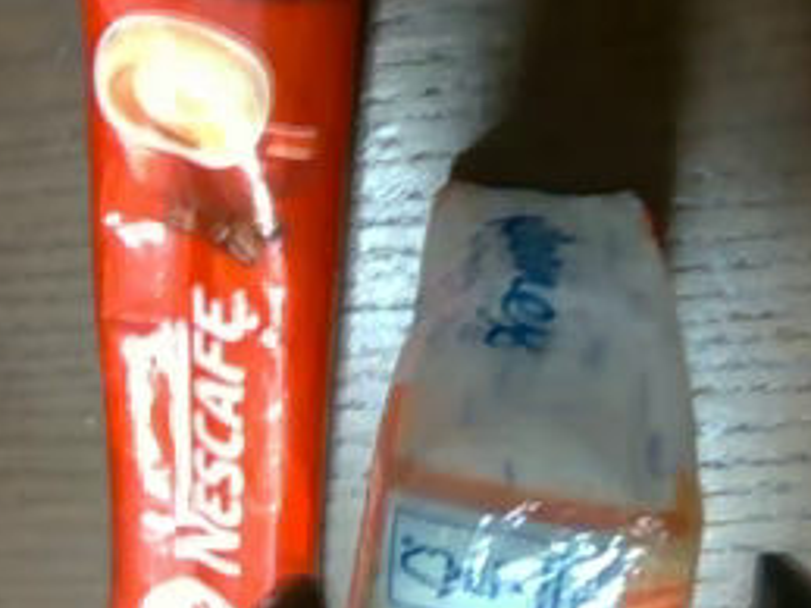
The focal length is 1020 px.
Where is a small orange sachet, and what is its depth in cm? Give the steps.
Position in the image: (521, 540)
Opposite edges: (365, 513), (699, 533)
Span in the image = sqrt((699 - 365)^2 + (533 - 513)^2) = 335 px
Real span ≈ 2.7 cm
Distance = focal length * real span / span in the image = 1020 * 2.7 / 335 = 8.2 cm
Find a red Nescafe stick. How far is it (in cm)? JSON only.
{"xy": [220, 192], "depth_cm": 10.7}
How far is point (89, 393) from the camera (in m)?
0.140
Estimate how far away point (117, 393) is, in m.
0.124
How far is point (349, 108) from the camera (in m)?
0.109
